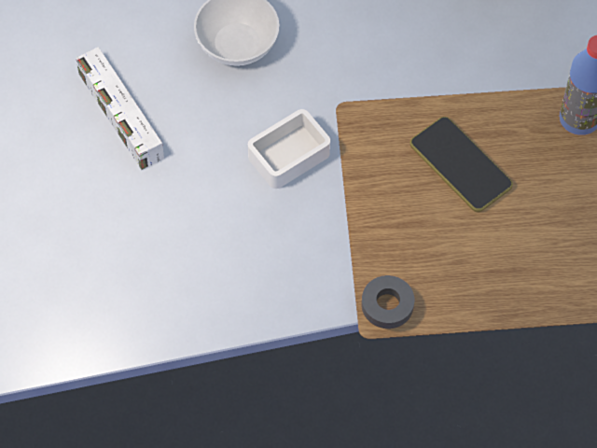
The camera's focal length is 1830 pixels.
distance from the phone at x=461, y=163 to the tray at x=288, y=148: 0.24 m
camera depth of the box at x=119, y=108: 2.56 m
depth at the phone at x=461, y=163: 2.56 m
